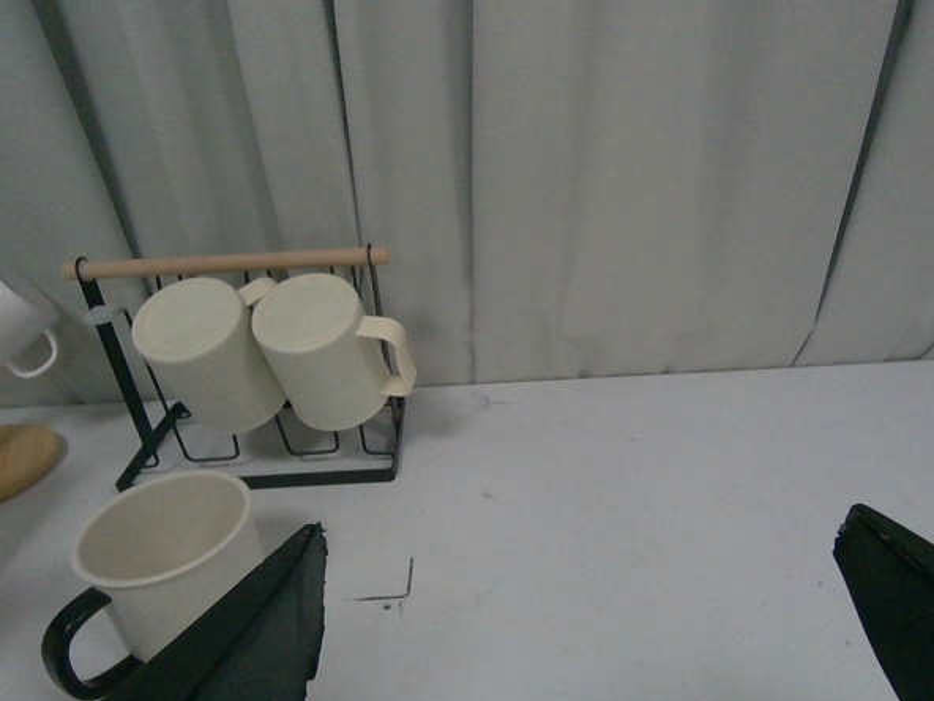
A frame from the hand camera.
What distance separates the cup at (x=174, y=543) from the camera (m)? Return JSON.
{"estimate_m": 0.391}
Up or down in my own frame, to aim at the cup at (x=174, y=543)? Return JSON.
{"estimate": "down"}
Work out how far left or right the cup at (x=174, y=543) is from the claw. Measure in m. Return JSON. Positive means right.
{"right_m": -0.216}
